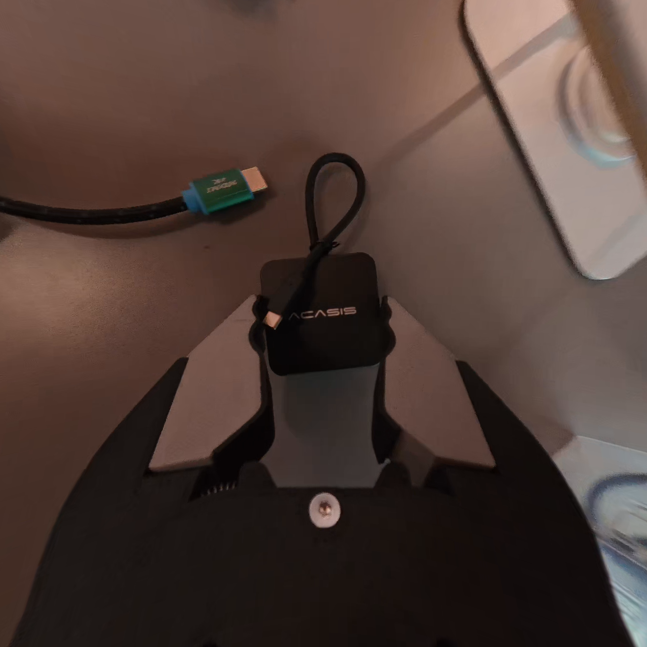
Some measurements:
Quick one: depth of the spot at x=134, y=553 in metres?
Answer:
0.044
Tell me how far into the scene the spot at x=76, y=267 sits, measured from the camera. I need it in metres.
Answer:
0.135
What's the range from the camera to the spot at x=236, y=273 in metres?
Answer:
0.152
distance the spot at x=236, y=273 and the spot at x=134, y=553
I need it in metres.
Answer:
0.127
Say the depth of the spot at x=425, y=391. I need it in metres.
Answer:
0.080
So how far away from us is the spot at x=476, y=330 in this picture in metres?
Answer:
0.185
